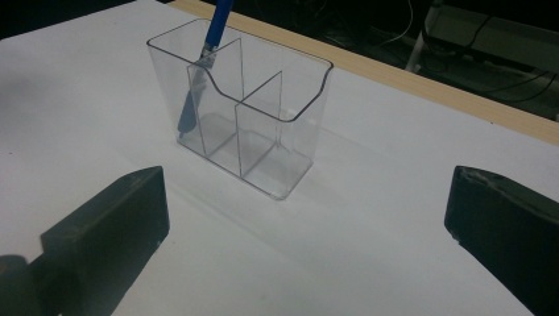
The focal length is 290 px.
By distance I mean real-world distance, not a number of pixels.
est. distance point column 397, row 19 to point column 152, row 129: 1.820 m
point column 447, row 46 camera depth: 1.776 m
point column 554, row 104 depth (from camera): 1.498 m
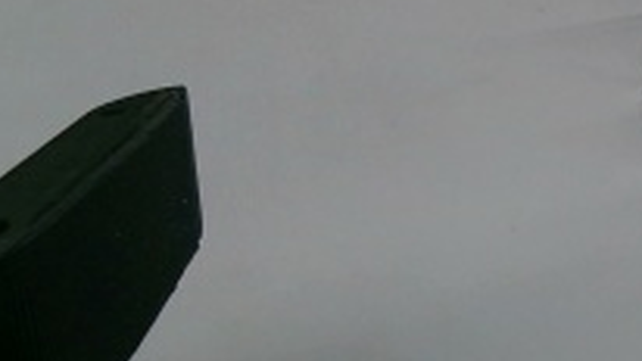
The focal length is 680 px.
est. distance point column 260, row 350 to point column 216, row 353: 0.013 m
point column 409, row 70 camera depth: 0.298 m
point column 20, row 126 depth (from camera): 0.276 m
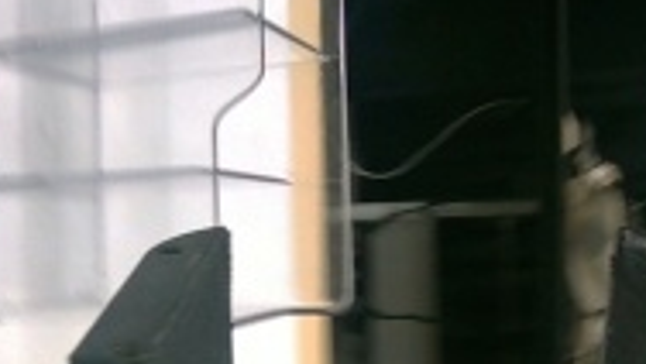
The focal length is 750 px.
est. distance point column 369, row 231 to point column 455, row 163: 0.295 m
point column 12, row 8 camera depth: 0.264 m
point column 499, row 5 depth (from camera): 1.866 m
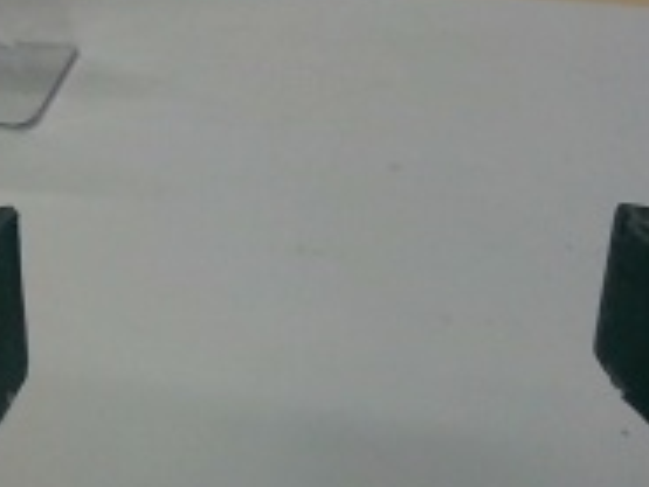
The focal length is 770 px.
est. distance point column 36, row 313 to point column 640, row 138: 0.223 m
point column 36, row 313 camera depth: 0.236 m
point column 640, row 138 depth (from camera): 0.292 m
